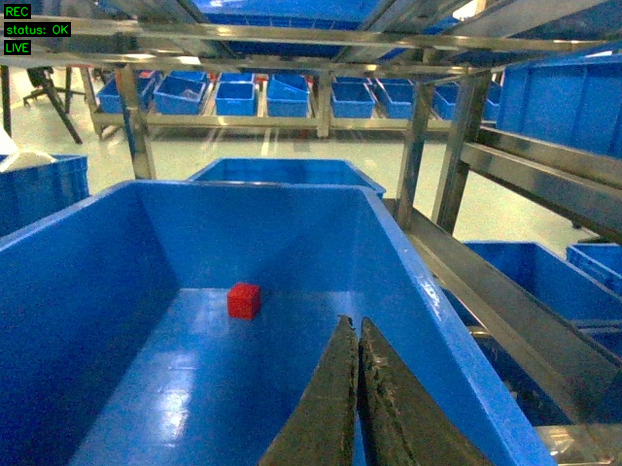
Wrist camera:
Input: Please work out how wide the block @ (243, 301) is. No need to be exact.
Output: 2in.
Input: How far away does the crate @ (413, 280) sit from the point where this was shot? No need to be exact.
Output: 11in.
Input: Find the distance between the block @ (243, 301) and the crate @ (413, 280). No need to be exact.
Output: 12in.
